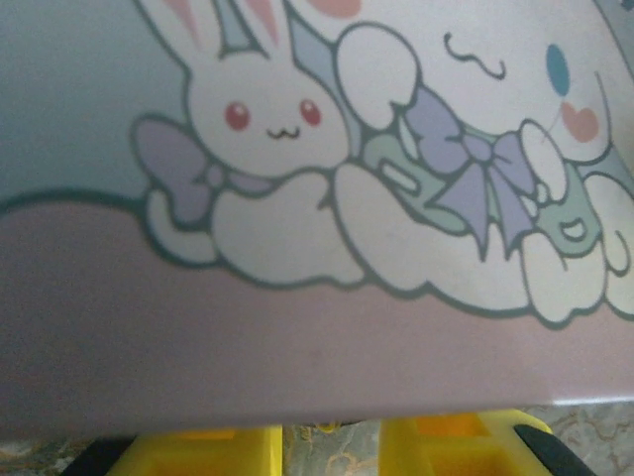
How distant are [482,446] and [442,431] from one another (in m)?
0.011

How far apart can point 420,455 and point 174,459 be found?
0.036 m

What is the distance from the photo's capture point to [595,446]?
0.168 metres

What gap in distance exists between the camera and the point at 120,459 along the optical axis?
0.178ft

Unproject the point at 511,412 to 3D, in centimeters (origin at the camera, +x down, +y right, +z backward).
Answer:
(3.0, 3.4, -6.6)

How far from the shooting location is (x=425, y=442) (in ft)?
0.190

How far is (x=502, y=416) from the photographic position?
64 millimetres

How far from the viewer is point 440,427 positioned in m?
0.068

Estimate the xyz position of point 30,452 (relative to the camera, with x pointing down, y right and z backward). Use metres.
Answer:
(0.043, -0.057, -0.077)

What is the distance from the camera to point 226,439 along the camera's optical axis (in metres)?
0.059

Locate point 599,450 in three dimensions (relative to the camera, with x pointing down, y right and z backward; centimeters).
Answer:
(9.3, 12.4, -16.8)

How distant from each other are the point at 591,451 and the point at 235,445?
0.180 meters

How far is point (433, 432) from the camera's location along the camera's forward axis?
6.7 centimetres

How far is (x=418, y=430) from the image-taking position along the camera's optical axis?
6.5 cm

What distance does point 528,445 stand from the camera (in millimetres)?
57
